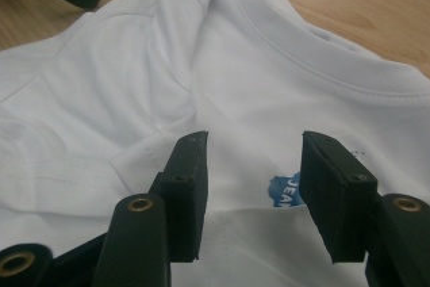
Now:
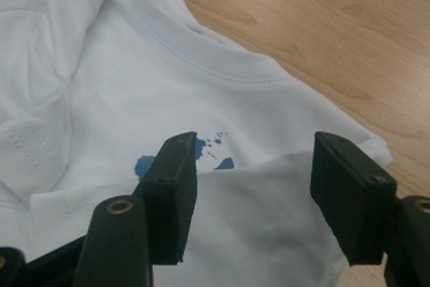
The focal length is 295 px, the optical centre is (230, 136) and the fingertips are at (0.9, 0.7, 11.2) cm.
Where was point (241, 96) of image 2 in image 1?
[379, 111]
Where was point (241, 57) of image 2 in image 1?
[378, 66]
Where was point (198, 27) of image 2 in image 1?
[320, 32]
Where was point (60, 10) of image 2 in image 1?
[174, 13]
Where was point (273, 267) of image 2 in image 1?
out of view
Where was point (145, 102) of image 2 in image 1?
[266, 115]
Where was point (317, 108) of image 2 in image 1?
out of view
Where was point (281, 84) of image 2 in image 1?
out of view
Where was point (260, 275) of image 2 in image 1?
out of view
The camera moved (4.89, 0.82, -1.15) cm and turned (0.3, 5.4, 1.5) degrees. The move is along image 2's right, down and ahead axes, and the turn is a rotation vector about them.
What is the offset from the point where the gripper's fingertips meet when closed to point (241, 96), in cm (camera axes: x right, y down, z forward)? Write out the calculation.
Match in image 1: (379, 111)
Lens distortion: small
With the camera's turn undone = (379, 111) rotated by (-0.3, -5.4, -1.5) degrees = (345, 110)
Parallax in x = 345 - 241 = 104 px
Pixels from centre = 345 - 230 = 115 px
Depth = (focal length * move right - pixels from centre * move ahead) / parallax = (295 * 4.89 - 115 * (-1.15)) / 104 = (1442.55 - (-132.25)) / 104 = 1574.8 / 104 = 15.1 cm
Right of the camera = (x - centre x) * depth / focal length = (241 - 230) * 15.1 / 295 = 0.6 cm
Down from the camera = (y - centre y) * depth / focal length = (96 - 136) * 15.1 / 295 = -2.0 cm
Offset = (right, down, depth) - fingertips = (0.6, -2.0, 15.1) - (0.9, 0.7, 11.2) = (-0.3, -2.7, 3.9) cm
Would the fingertips close on that exact spot? no
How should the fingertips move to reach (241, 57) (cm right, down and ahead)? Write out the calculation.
Match in image 1: (378, 66)
Lens distortion: small
With the camera's turn undone = (378, 66) rotated by (-0.3, -5.4, -1.5) degrees = (343, 67)
Parallax in x = 343 - 241 = 102 px
Pixels from centre = 343 - 230 = 113 px
Depth = (focal length * move right - pixels from centre * move ahead) / parallax = (295 * 4.89 - 113 * (-1.15)) / 102 = (1442.55 - (-129.95)) / 102 = 1572.5 / 102 = 15.4 cm
Right of the camera = (x - centre x) * depth / focal length = (241 - 230) * 15.4 / 295 = 0.6 cm
Down from the camera = (y - centre y) * depth / focal length = (57 - 136) * 15.4 / 295 = -4.1 cm
Offset = (right, down, depth) - fingertips = (0.6, -4.1, 15.4) - (0.9, 0.7, 11.2) = (-0.3, -4.8, 4.2) cm
Would the fingertips close on that exact spot? no
